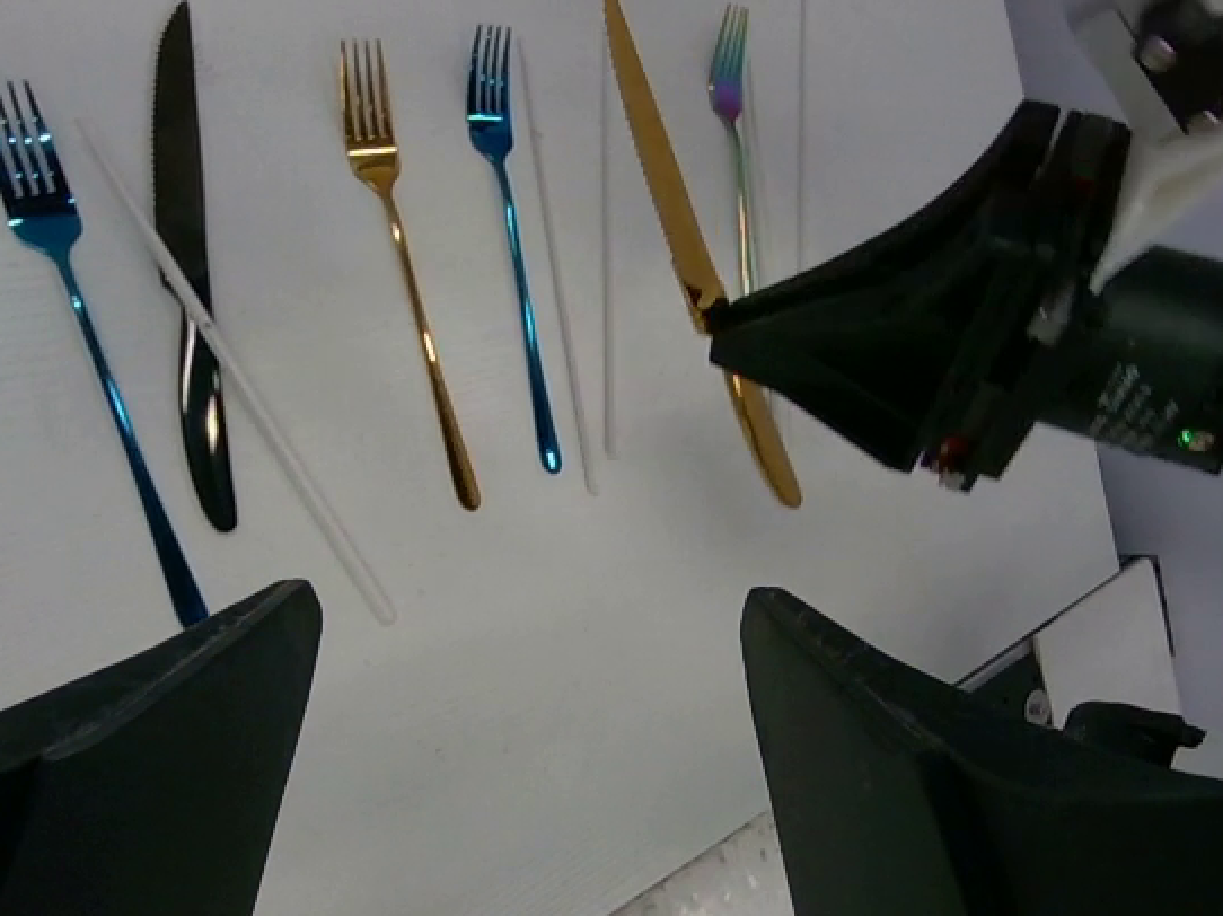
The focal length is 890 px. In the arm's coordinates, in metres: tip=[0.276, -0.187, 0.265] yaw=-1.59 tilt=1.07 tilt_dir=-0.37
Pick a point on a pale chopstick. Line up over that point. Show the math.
Pale chopstick: at (292, 463)
Spot straight below the gripper: (222, 586)
Error right in the picture ≈ 0.025 m
Error up in the picture ≈ 0.051 m
Picture right, in the arm's axes = (cos(yaw), sin(yaw)) = (cos(-1.59), sin(-1.59)) = (-0.019, -1.000)
Picture up, in the arm's axes = (-sin(yaw), cos(yaw)) = (1.000, -0.019)
Move = error right · picture right + error up · picture up = 0.025 · (-0.019, -1.000) + 0.051 · (1.000, -0.019) = (0.051, -0.026) m
Target = tip + move = (0.276, -0.187) + (0.051, -0.026) = (0.327, -0.213) m
Length of the move = √(0.051² + (-0.026)²) = 0.057 m
Lined up to begin with (within 0.02 m)? 0.057 ≥ 0.02, so no
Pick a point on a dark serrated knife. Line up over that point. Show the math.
Dark serrated knife: at (177, 113)
Spot straight below the gripper: (222, 586)
Error right in the picture ≈ -0.028 m
Error up in the picture ≈ 0.189 m
Picture right, in the arm's axes = (cos(yaw), sin(yaw)) = (cos(-1.59), sin(-1.59)) = (-0.019, -1.000)
Picture up, in the arm's axes = (-sin(yaw), cos(yaw)) = (1.000, -0.019)
Move = error right · picture right + error up · picture up = -0.028 · (-0.019, -1.000) + 0.189 · (1.000, -0.019) = (0.190, 0.024) m
Target = tip + move = (0.276, -0.187) + (0.190, 0.024) = (0.466, -0.163) m
Length of the move = √(0.190² + 0.024²) = 0.192 m
Lined up to begin with (within 0.02 m)? 0.192 ≥ 0.02, so no
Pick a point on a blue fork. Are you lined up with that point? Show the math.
Blue fork: at (32, 181)
Spot straight below the gripper: (222, 586)
Error right in the picture ≈ -0.076 m
Error up in the picture ≈ 0.149 m
Picture right, in the arm's axes = (cos(yaw), sin(yaw)) = (cos(-1.59), sin(-1.59)) = (-0.019, -1.000)
Picture up, in the arm's axes = (-sin(yaw), cos(yaw)) = (1.000, -0.019)
Move = error right · picture right + error up · picture up = -0.076 · (-0.019, -1.000) + 0.149 · (1.000, -0.019) = (0.150, 0.073) m
Target = tip + move = (0.276, -0.187) + (0.150, 0.073) = (0.426, -0.114) m
Length of the move = √(0.150² + 0.073²) = 0.167 m
Lined up (within 0.02 m)? 0.167 ≥ 0.02, so no
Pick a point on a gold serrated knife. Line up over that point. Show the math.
Gold serrated knife: at (702, 289)
Spot straight below the gripper: (222, 586)
Error right in the picture ≈ 0.131 m
Error up in the picture ≈ 0.108 m
Picture right, in the arm's axes = (cos(yaw), sin(yaw)) = (cos(-1.59), sin(-1.59)) = (-0.019, -1.000)
Picture up, in the arm's axes = (-sin(yaw), cos(yaw)) = (1.000, -0.019)
Move = error right · picture right + error up · picture up = 0.131 · (-0.019, -1.000) + 0.108 · (1.000, -0.019) = (0.106, -0.133) m
Target = tip + move = (0.276, -0.187) + (0.106, -0.133) = (0.382, -0.320) m
Length of the move = √(0.106² + (-0.133)²) = 0.170 m
Lined up to begin with (within 0.02 m)? 0.170 ≥ 0.02, so no
